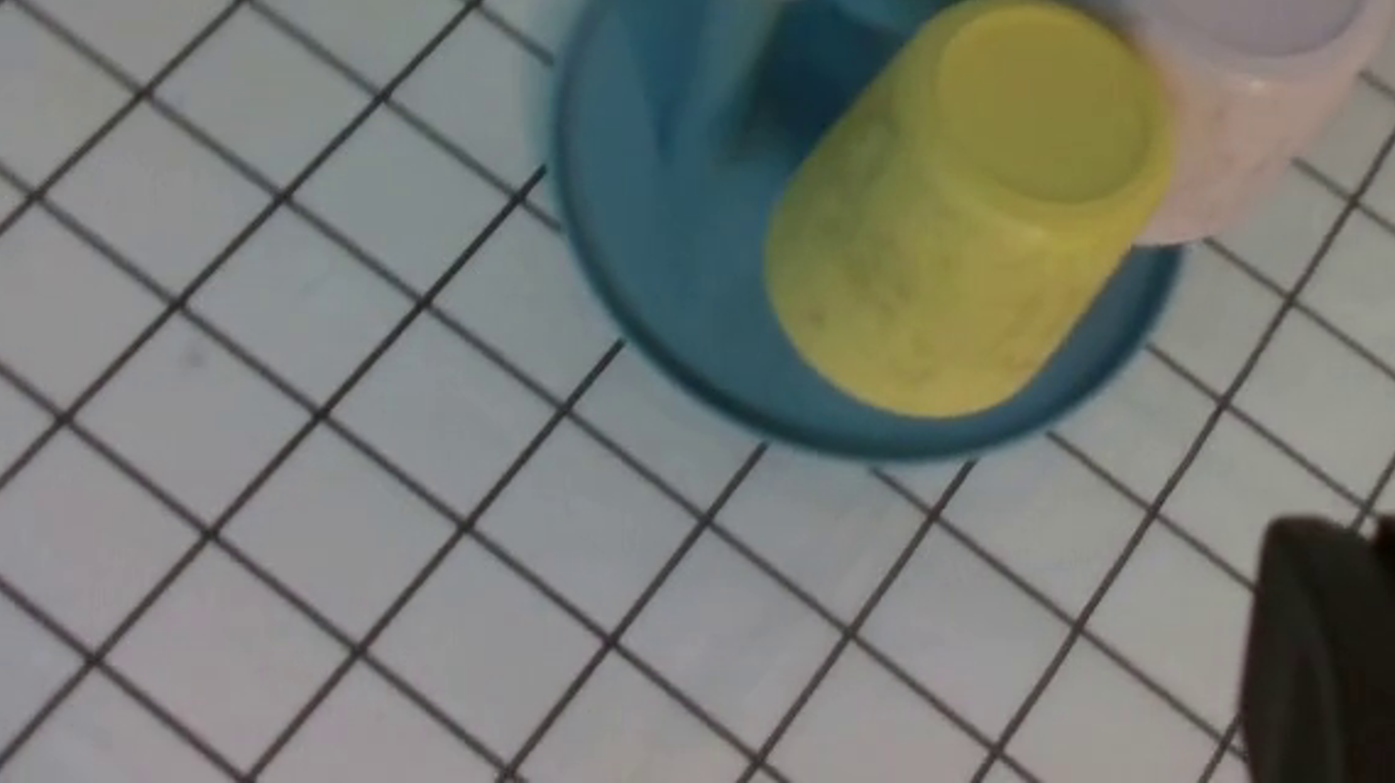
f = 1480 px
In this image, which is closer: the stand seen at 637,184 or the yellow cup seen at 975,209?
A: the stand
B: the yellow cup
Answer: B
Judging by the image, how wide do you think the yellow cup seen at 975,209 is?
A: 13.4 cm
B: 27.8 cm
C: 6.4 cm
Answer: C
